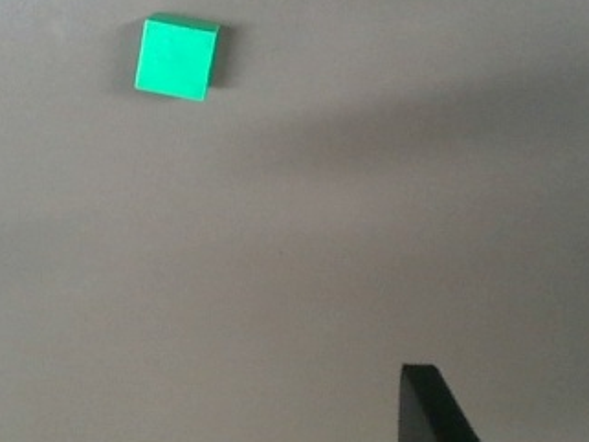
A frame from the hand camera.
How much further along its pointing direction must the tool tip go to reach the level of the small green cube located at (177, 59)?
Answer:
20.5 centimetres
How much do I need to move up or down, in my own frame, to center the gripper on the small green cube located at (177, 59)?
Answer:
8.6 centimetres up
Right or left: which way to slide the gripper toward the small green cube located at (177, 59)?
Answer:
left
